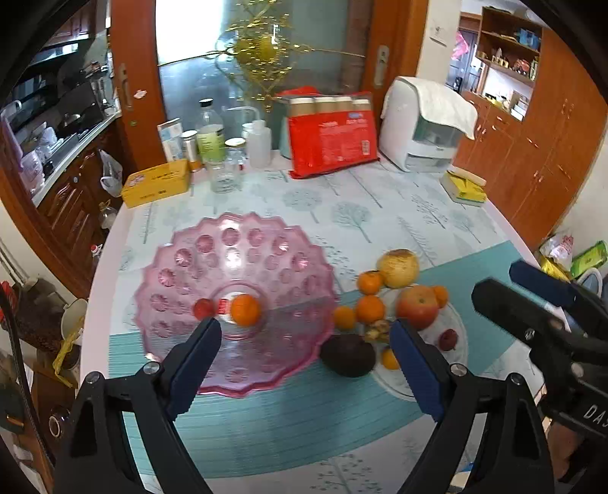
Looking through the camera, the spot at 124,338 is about 28.2cm away.
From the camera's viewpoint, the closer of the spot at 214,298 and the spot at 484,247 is the spot at 214,298.
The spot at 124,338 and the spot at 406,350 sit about 39.7cm from each other.
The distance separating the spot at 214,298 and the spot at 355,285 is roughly 22.8cm.
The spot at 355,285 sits 38.1cm from the camera.
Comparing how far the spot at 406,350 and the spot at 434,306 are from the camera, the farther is the spot at 434,306.
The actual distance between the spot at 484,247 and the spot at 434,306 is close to 33.4cm.
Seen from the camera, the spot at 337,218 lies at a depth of 48.1cm.
